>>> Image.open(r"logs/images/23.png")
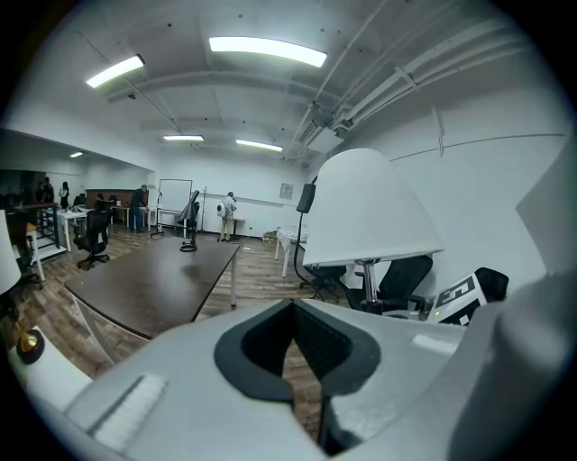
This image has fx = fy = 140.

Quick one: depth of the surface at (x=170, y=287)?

Its depth is about 49 centimeters.

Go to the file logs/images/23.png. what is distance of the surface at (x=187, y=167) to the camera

I'd estimate 358 centimeters.

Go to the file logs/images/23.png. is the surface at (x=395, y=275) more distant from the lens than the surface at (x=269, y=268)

no

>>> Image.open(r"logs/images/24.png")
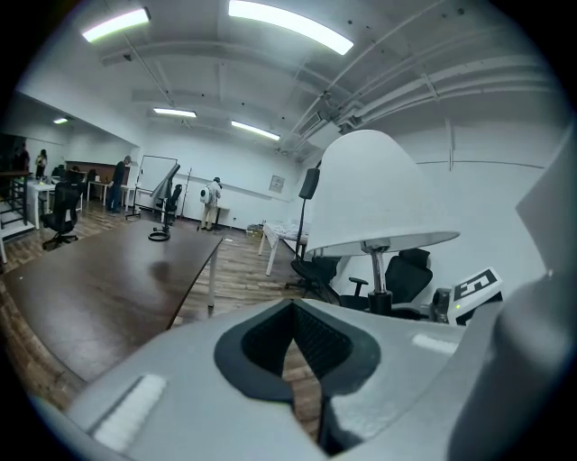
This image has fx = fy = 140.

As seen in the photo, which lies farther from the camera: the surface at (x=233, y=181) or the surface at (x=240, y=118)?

The surface at (x=233, y=181), it's more distant.

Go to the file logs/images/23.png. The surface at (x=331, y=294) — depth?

Estimated at 195 centimeters.

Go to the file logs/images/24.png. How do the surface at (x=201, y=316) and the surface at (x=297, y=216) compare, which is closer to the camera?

Going with the surface at (x=201, y=316).

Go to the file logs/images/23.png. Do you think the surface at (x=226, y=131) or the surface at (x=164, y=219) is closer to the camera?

The surface at (x=226, y=131).

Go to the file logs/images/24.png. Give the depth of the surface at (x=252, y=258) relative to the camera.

Maybe 264 centimeters.

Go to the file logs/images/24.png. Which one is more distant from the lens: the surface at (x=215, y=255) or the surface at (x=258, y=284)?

The surface at (x=258, y=284) is the more distant one.

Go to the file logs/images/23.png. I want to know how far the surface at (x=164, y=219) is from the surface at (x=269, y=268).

It comes to 400 centimeters.

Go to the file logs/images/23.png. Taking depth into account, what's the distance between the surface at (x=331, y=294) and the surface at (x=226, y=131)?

453 centimeters or so.

